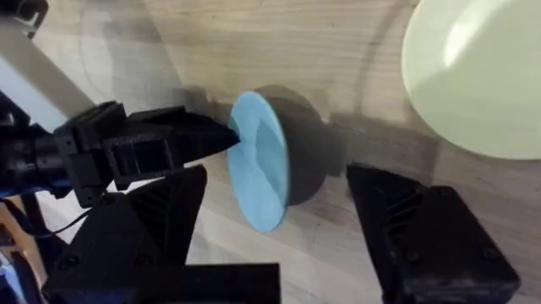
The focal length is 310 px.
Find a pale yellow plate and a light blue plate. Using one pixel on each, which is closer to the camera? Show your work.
Pale yellow plate: at (472, 50), depth ≈ 17.0 cm
Light blue plate: at (258, 157), depth ≈ 25.8 cm
Compare the depths: 17.0 < 25.8
Closer: pale yellow plate
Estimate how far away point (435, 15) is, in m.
0.17
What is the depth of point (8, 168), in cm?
24.1
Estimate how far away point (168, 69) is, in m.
0.32
